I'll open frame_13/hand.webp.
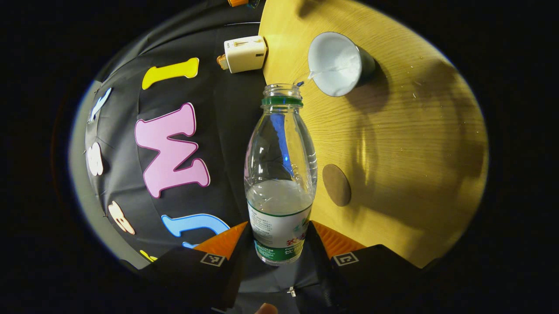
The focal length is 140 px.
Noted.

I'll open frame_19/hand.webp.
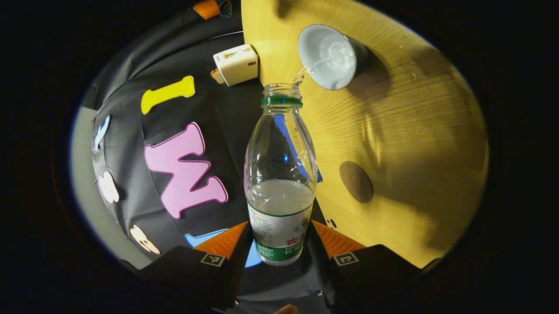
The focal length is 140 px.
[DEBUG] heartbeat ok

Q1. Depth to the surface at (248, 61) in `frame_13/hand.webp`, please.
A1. 43.3 centimeters

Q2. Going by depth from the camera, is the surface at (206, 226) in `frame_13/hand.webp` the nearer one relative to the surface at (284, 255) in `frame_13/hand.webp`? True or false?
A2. false

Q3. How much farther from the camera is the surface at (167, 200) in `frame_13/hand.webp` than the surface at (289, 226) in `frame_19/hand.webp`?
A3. 30.2 centimeters

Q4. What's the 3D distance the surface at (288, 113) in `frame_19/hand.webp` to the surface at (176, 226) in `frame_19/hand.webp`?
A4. 66.5 centimeters

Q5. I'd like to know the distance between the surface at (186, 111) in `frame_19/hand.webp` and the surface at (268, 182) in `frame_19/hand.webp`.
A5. 60.9 centimeters

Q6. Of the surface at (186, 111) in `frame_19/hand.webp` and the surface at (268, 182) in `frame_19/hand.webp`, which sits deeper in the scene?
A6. the surface at (186, 111) in `frame_19/hand.webp`

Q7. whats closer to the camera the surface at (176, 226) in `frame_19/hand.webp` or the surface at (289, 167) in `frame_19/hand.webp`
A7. the surface at (289, 167) in `frame_19/hand.webp`

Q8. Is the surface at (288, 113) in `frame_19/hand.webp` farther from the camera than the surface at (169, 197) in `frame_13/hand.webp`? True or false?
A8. false

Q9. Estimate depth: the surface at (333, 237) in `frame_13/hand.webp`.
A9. 9.9 centimeters

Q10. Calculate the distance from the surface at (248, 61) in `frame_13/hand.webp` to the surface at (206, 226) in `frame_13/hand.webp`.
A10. 78.2 centimeters

